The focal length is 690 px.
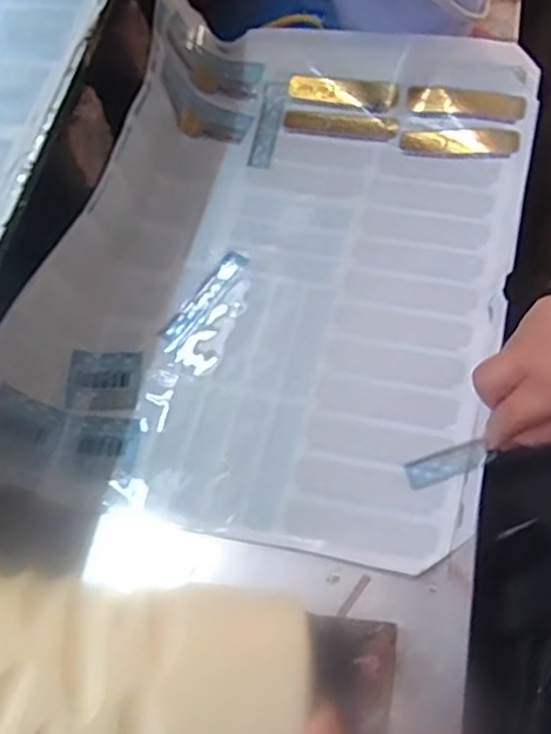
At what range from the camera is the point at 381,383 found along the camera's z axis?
0.46 metres

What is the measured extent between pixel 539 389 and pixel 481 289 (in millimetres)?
135

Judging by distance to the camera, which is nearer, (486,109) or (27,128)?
(27,128)

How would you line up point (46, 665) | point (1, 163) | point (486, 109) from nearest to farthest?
point (46, 665) → point (1, 163) → point (486, 109)

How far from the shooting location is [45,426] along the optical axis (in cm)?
47.3

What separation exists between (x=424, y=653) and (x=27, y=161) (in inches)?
14.14

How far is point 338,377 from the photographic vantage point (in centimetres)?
46.5

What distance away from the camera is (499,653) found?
0.40m

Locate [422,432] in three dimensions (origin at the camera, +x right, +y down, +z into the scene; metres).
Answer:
(0.098, 0.043, 0.441)

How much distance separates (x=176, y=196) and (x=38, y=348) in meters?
0.16

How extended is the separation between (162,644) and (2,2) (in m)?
0.41

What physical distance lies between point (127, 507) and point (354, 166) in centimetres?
30.6

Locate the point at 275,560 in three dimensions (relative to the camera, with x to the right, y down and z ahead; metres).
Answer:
(0.003, 0.119, 0.423)

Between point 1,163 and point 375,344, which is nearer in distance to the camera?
point 1,163

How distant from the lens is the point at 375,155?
0.55 m

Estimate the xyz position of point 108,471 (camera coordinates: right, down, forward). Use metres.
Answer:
(-0.103, 0.069, 0.470)

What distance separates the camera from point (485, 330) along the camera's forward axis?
465mm

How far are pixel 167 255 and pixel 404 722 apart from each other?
35.4 centimetres

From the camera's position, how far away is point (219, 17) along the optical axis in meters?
0.62

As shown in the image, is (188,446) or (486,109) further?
(486,109)

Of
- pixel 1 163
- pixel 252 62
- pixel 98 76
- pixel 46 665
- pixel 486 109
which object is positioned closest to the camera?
pixel 46 665

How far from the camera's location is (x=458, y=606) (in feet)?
1.30

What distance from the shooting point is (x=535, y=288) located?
1123 millimetres
